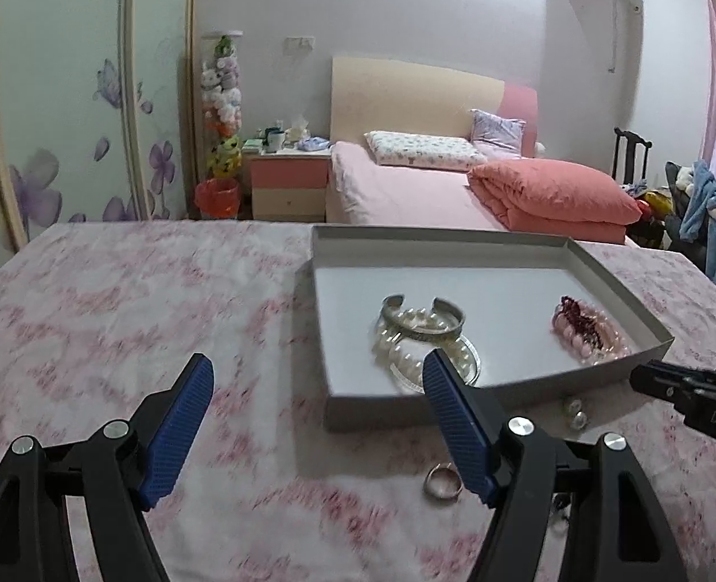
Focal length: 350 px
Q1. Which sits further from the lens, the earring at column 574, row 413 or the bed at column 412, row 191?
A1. The bed

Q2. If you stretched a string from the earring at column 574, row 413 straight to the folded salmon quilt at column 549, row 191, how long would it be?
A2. About 3.9 feet

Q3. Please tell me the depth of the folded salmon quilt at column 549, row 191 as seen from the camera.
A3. About 3.8 feet

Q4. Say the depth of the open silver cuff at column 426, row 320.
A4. About 0.9 feet

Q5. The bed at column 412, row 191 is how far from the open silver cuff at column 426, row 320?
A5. About 4.3 feet

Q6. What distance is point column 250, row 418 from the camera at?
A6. About 0.6 feet

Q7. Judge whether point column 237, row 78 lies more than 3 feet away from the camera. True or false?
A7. True

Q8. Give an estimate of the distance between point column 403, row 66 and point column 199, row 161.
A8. About 4.6 feet

